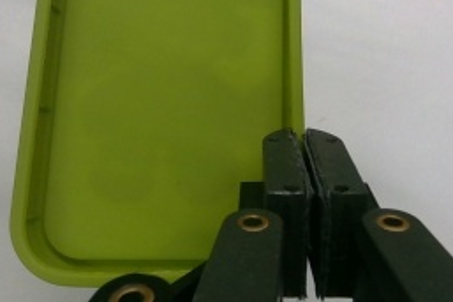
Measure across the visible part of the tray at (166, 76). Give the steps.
Physical size ≈ 7.1 cm
Opposite edges: (25, 105), (302, 105)
Size in pixels = 302 - 25 = 277 px
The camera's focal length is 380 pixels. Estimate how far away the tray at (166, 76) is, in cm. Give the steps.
Depth = focal length * physical size / size in pixels = 380 * 7.1 / 277 = 9.7 cm
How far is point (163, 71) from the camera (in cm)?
10.6
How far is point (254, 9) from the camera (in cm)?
11.0
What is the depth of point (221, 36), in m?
0.11
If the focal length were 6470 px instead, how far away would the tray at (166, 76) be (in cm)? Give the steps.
Depth = focal length * physical size / size in pixels = 6470 * 7.1 / 277 = 165.8 cm
